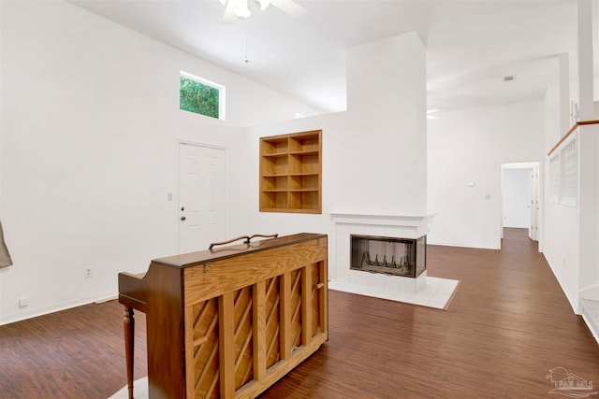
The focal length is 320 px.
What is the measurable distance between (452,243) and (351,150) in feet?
15.7

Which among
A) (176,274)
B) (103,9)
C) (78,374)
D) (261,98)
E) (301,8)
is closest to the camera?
(176,274)

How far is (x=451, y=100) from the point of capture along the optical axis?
7227mm

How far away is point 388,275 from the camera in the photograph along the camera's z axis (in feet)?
14.4

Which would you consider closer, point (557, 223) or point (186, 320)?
point (186, 320)

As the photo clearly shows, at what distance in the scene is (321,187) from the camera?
511cm

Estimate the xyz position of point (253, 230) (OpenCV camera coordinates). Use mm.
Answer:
(-854, 569, 5859)

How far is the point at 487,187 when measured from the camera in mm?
7551

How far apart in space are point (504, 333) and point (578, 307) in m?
1.12

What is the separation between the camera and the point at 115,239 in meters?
4.17

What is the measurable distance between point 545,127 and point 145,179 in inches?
315

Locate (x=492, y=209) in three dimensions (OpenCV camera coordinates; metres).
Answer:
(4.54, 0.24, 7.47)

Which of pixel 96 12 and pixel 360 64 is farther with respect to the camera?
pixel 360 64

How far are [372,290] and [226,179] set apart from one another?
10.5 feet

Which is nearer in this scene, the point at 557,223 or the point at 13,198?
the point at 13,198

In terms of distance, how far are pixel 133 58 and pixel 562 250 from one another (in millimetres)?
6538

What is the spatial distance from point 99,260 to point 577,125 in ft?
18.7

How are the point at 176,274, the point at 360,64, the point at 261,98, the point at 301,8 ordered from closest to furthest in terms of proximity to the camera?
1. the point at 176,274
2. the point at 301,8
3. the point at 360,64
4. the point at 261,98

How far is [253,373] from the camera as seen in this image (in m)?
2.03

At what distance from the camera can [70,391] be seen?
2.09m

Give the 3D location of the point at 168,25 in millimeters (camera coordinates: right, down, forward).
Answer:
(-1785, -2363, 4316)

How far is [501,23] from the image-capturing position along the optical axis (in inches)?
167

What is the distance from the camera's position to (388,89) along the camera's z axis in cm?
451
